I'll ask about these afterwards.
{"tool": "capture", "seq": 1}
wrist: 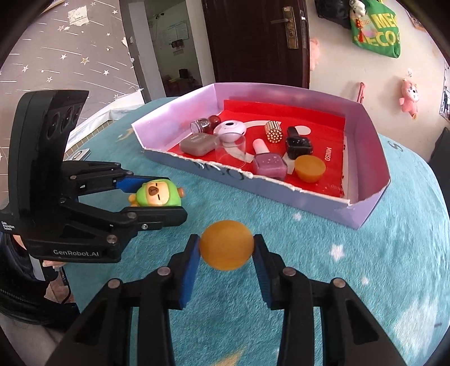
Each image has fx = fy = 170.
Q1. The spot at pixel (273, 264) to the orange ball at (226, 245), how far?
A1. 3.2 cm.

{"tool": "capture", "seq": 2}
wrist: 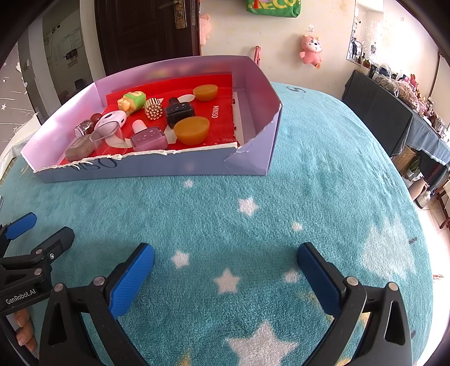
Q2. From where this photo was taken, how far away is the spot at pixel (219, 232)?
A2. 11.6 cm.

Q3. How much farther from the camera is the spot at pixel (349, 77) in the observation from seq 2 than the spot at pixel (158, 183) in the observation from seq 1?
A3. 68.2 cm.

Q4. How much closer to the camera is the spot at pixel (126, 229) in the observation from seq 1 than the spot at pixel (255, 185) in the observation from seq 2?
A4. 3.9 cm.

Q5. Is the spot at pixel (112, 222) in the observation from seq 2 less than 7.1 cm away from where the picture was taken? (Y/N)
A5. N.

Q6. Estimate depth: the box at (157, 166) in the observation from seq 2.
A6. 12.7 cm.

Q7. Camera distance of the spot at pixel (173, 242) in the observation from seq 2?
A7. 11.1 cm.

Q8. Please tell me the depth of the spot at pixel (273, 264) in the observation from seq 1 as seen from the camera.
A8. 8.3 cm.

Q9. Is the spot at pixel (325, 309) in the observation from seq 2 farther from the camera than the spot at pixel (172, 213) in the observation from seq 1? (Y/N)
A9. N.

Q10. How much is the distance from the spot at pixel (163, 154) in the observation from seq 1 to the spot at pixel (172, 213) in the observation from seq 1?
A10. 9.5 cm.

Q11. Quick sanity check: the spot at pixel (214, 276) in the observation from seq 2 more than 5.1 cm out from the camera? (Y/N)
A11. Y.

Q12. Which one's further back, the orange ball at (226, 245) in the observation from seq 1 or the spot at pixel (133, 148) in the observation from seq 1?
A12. The spot at pixel (133, 148) in the observation from seq 1.

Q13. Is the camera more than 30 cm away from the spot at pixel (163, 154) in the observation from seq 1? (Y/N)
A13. N.

